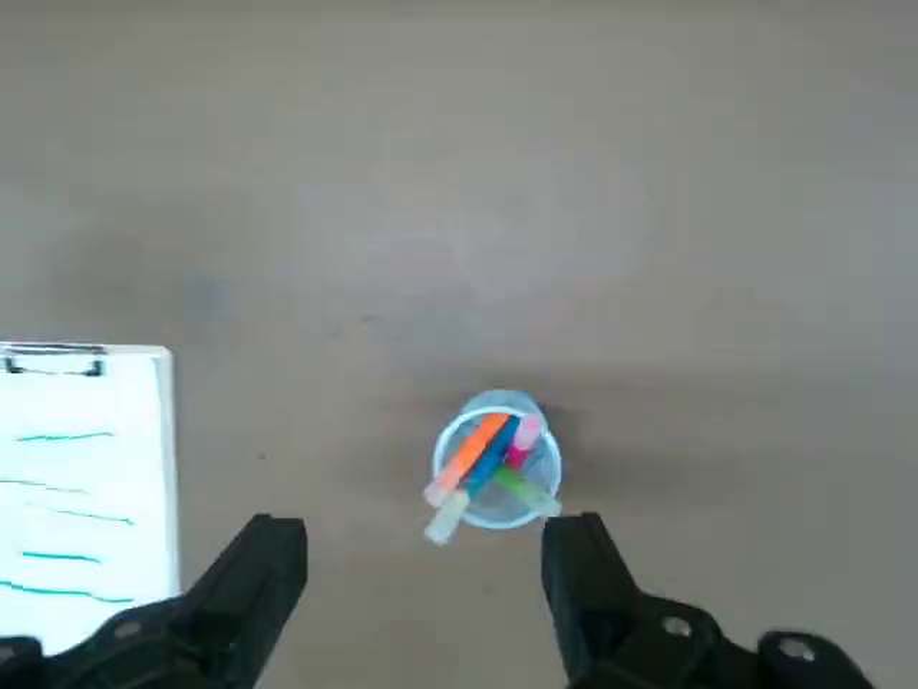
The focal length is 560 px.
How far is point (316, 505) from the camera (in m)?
0.506
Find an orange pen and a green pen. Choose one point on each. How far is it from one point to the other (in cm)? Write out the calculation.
Orange pen: pixel (474, 445), depth: about 39.8 cm
Green pen: pixel (508, 480), depth: about 41.1 cm
Offset across the image: about 3.8 cm
Depth offset = 41.1 - 39.8 = 1.3 cm
Total distance = sqrt(offset across the image^2 + depth offset^2) = sqrt(3.8^2 + 1.3^2) = 4.0 cm
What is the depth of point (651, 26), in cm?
44.4
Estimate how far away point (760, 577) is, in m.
0.477
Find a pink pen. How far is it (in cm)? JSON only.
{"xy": [531, 427], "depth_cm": 38.2}
